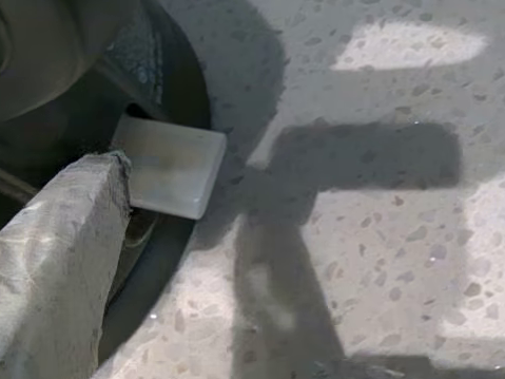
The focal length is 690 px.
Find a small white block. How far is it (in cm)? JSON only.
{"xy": [175, 152], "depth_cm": 15.1}
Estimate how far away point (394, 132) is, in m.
0.171
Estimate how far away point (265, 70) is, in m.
0.187
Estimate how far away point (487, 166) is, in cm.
16.2
